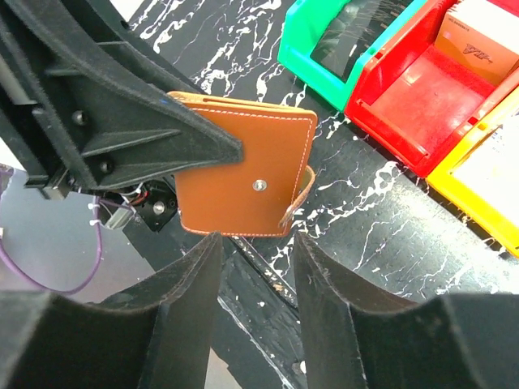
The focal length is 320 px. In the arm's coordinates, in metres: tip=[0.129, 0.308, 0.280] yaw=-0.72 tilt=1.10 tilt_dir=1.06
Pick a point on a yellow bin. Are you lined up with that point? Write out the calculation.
Yellow bin: pixel (478, 177)
Going straight down, the gripper lands at: (339, 252)
Error right in the image ≈ 0.152 m
Error up in the image ≈ 0.076 m
Image right, in the arm's axes = (cos(yaw), sin(yaw)) = (cos(-0.72), sin(-0.72)) = (0.752, -0.659)
Image up, in the arm's axes = (-sin(yaw), cos(yaw)) = (0.659, 0.752)
Move = error right × image right + error up × image up = 0.152 × (0.752, -0.659) + 0.076 × (0.659, 0.752) = (0.164, -0.043) m
Target = tip + move = (0.129, 0.308) + (0.164, -0.043) = (0.293, 0.265) m
Length of the move = √(0.164² + (-0.043)²) = 0.170 m
Lined up (within 0.02 m)? 0.170 ≥ 0.02, so no
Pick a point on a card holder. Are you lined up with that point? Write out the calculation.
Card holder: pixel (251, 198)
Going straight down, the gripper lands at: (339, 252)
Error right in the image ≈ -0.021 m
Error up in the image ≈ 0.029 m
Image right, in the arm's axes = (cos(yaw), sin(yaw)) = (cos(-0.72), sin(-0.72)) = (0.752, -0.659)
Image up, in the arm's axes = (-sin(yaw), cos(yaw)) = (0.659, 0.752)
Move = error right × image right + error up × image up = -0.021 × (0.752, -0.659) + 0.029 × (0.659, 0.752) = (0.003, 0.036) m
Target = tip + move = (0.129, 0.308) + (0.003, 0.036) = (0.132, 0.344) m
Length of the move = √(0.003² + 0.036²) = 0.036 m
Lined up (within 0.02 m)? 0.036 ≥ 0.02, so no
